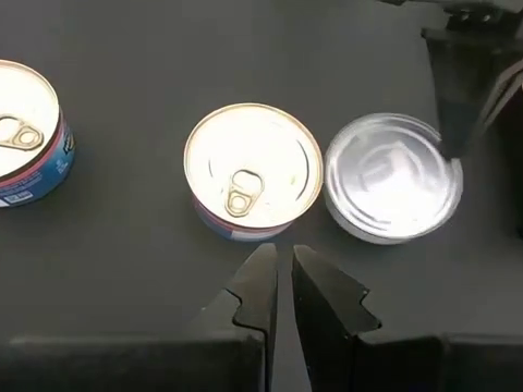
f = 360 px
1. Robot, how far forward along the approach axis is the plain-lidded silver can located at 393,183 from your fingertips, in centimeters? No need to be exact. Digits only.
12
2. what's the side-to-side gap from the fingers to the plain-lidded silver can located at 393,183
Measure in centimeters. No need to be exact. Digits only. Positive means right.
8
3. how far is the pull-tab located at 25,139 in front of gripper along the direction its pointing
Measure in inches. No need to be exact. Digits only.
4
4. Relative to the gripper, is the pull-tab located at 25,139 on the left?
yes
